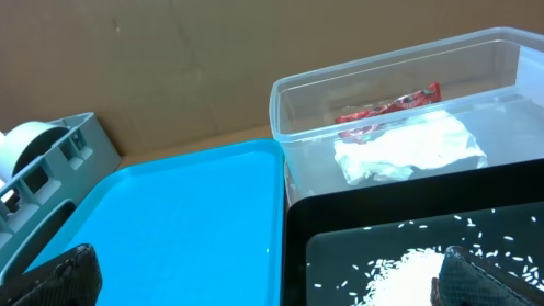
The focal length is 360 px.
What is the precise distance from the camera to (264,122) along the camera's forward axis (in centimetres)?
64.3

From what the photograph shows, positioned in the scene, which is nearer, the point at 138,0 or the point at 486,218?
the point at 486,218

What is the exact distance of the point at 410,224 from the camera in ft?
1.134

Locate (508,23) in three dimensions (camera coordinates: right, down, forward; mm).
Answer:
(365, -200, 539)

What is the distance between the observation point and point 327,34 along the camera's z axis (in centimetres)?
55.8

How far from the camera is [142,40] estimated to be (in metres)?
0.572

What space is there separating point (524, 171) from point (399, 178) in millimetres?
109

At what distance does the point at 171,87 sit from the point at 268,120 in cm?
17.9

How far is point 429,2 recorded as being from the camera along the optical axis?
0.528m

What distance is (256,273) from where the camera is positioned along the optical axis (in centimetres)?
33.9

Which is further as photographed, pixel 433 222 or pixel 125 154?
pixel 125 154

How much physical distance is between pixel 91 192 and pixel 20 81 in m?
0.268

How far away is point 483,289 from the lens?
7.8 cm

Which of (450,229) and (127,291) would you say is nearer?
(450,229)

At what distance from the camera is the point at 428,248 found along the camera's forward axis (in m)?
0.316

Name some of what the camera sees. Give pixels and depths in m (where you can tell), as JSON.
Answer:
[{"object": "tub", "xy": [297, 126]}, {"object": "black tray", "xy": [297, 257], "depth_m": 0.338}]

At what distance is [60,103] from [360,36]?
21.31 inches

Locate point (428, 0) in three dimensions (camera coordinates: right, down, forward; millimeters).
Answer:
(237, -231, 527)
